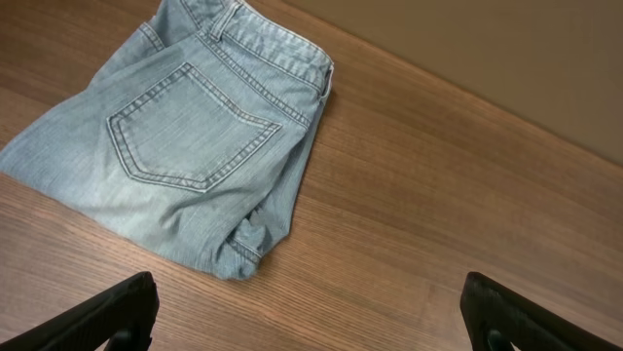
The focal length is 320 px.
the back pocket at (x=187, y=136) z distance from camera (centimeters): 30.4
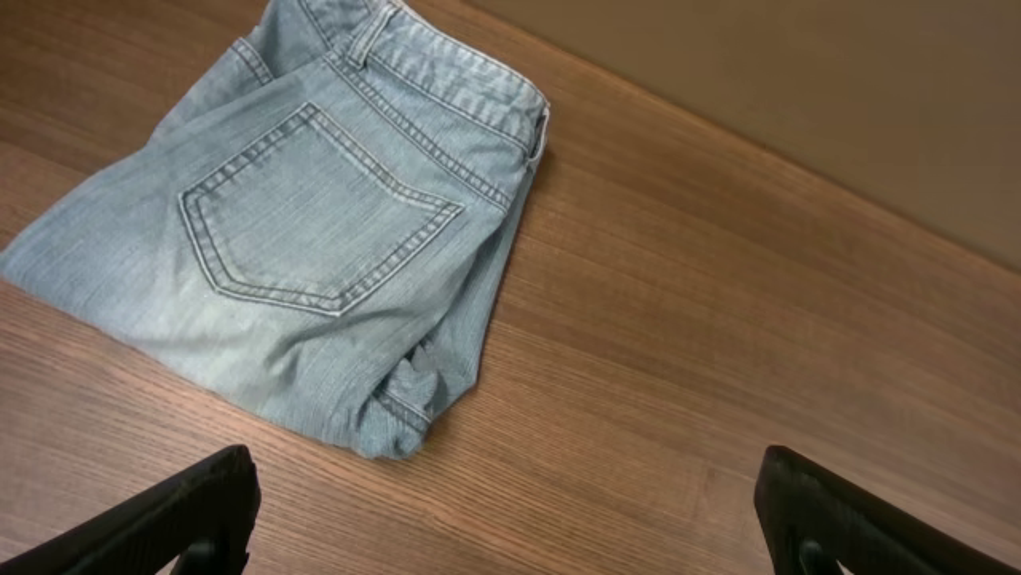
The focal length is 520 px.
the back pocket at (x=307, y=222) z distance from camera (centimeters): 30.5
